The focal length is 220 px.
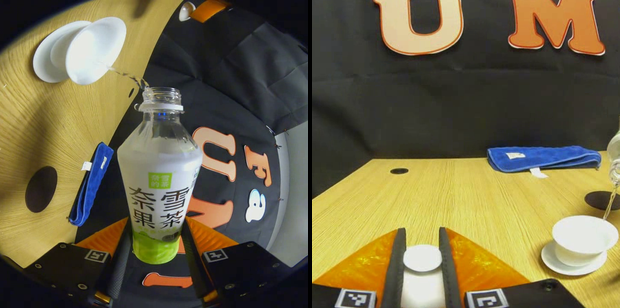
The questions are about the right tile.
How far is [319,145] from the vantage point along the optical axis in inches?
24.28

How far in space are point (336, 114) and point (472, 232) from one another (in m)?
0.585

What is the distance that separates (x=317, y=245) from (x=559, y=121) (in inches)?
29.16

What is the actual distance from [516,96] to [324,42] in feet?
2.153

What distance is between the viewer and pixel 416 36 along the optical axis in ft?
1.861

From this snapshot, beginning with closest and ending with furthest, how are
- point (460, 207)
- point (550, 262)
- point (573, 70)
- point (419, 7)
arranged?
1. point (550, 262)
2. point (460, 207)
3. point (419, 7)
4. point (573, 70)

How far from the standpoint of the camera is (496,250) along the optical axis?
28.5 cm

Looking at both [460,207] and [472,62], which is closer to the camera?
[460,207]

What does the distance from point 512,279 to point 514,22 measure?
715 mm

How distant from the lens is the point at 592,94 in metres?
0.646

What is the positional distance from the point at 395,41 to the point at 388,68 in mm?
102

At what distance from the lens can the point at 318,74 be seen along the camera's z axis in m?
0.542

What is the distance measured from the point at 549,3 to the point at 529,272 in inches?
30.71

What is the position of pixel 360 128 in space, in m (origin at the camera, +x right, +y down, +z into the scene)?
(-0.347, -0.094, 0.663)

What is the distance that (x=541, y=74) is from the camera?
0.625m

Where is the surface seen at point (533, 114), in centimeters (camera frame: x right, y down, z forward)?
(22.2, -13.8, 68.0)

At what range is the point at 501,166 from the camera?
65.4 centimetres

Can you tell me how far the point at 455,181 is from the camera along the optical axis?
0.566 metres

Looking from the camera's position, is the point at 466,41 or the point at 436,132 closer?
the point at 466,41

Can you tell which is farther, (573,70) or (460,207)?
(573,70)

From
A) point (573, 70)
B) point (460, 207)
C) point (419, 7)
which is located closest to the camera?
point (460, 207)

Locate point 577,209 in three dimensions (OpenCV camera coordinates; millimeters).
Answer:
(226, 126, 386)

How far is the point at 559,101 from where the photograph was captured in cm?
66.1
